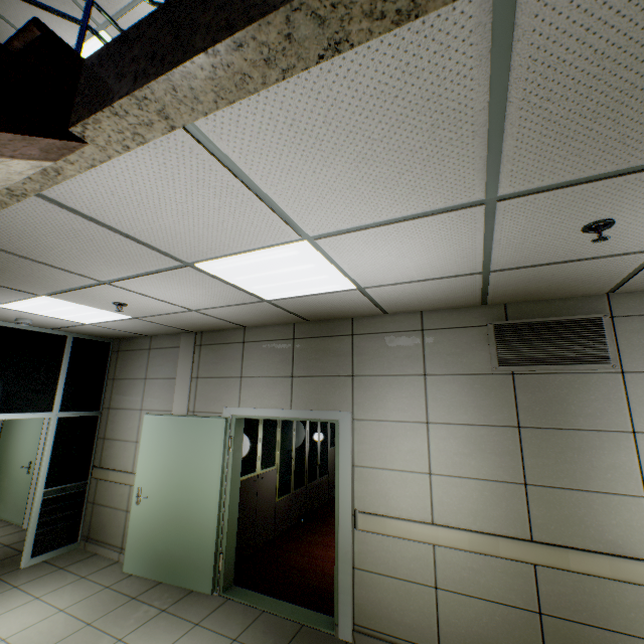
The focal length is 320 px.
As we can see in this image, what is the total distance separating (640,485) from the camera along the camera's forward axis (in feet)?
8.41

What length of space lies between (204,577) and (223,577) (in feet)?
0.75

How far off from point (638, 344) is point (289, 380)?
345 centimetres

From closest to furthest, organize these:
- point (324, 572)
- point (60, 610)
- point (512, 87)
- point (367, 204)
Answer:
1. point (512, 87)
2. point (367, 204)
3. point (60, 610)
4. point (324, 572)

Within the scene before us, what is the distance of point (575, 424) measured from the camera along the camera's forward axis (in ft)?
9.24

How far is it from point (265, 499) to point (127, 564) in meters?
1.94

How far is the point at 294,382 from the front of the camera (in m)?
4.08

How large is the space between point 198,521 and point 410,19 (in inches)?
196

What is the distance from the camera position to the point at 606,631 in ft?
8.12

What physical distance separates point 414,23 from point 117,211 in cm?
160

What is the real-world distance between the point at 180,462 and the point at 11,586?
2401 mm

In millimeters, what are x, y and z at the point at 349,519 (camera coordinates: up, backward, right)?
(-2102, -3424, 294)

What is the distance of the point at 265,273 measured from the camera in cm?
254

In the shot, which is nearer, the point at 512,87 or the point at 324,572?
the point at 512,87

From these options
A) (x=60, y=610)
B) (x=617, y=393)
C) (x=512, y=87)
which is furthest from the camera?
(x=60, y=610)

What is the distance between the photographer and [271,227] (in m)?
1.85

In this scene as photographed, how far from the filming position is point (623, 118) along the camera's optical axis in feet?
3.60

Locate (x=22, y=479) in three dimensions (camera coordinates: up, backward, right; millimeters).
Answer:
(-2961, -6055, -5629)

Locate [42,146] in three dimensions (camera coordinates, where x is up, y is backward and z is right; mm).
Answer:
(581, -1065, -924)

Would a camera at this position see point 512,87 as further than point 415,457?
No

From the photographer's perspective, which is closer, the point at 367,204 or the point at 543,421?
the point at 367,204

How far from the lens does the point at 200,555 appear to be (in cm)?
399

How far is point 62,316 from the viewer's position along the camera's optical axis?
408 cm
